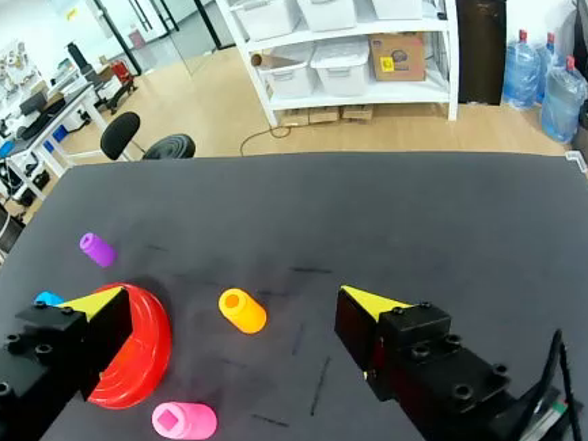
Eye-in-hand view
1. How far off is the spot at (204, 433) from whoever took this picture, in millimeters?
201 mm or so.
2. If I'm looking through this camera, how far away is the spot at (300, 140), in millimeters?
About 1549 mm from the camera.
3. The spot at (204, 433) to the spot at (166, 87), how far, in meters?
Approximately 3.314 m.
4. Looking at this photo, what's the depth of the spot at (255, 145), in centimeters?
Roughly 162.6 cm.
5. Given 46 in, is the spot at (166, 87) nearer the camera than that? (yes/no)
no
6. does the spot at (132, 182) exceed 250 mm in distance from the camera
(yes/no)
yes
